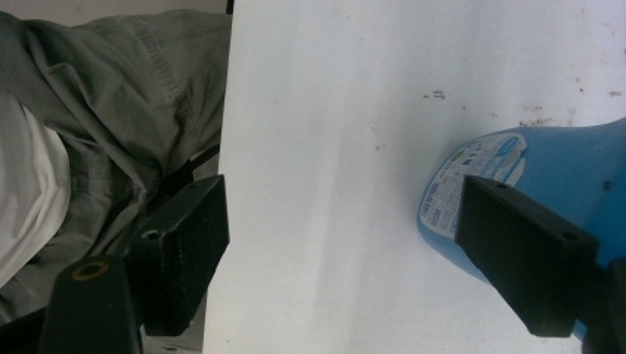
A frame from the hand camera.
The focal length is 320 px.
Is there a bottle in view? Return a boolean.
True
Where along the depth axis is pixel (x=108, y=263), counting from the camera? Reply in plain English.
That's 6.5 centimeters.
